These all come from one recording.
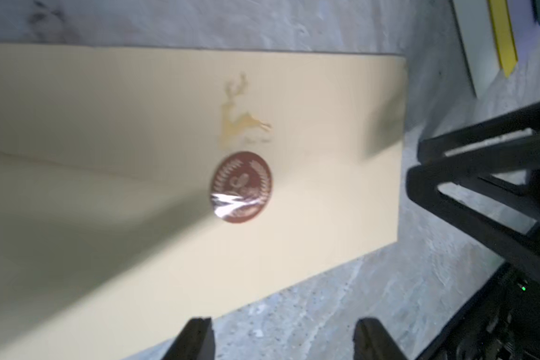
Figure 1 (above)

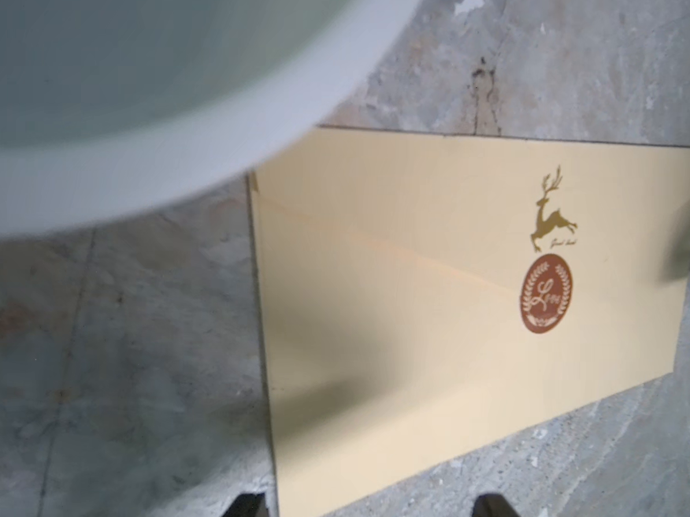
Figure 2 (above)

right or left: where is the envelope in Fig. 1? Left
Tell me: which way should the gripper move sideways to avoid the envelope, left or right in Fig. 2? Left
